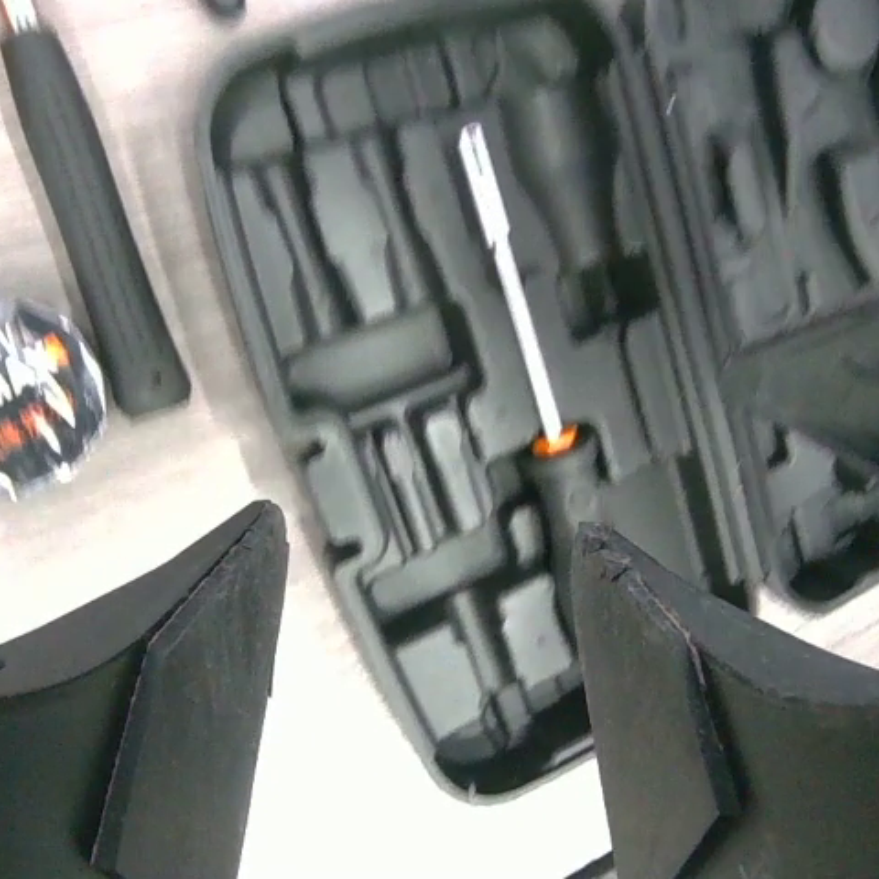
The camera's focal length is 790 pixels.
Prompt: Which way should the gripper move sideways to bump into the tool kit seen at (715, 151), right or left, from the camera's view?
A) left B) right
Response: B)

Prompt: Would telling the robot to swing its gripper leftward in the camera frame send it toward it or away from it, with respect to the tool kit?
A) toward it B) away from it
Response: B)

